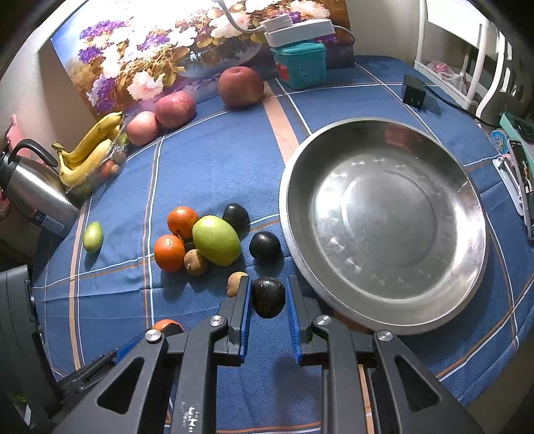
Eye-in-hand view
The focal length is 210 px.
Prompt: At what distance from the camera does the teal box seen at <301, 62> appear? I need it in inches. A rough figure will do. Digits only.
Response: 10

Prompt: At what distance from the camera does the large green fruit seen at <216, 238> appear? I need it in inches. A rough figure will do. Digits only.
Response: 7

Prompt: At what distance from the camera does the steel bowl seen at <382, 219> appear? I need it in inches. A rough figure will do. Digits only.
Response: 7

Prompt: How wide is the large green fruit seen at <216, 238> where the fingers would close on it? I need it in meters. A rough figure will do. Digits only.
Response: 0.05

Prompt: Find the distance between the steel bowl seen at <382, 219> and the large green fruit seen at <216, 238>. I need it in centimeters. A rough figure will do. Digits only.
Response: 17

